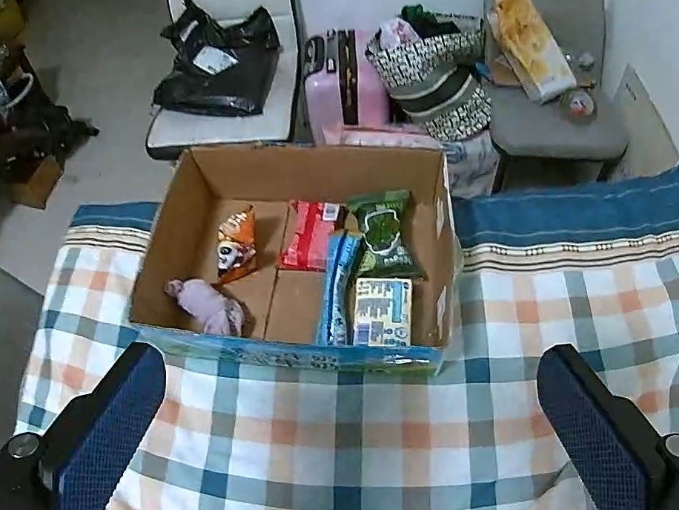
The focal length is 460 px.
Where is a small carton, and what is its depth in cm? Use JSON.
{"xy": [383, 311], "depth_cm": 48.6}
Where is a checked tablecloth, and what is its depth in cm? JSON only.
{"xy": [353, 493], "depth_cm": 41.6}
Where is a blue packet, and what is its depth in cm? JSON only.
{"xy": [339, 289], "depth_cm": 52.6}
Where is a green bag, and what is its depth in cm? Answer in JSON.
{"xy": [383, 233], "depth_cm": 55.0}
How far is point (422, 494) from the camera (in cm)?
40.9
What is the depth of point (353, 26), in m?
1.36
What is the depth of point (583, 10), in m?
1.13
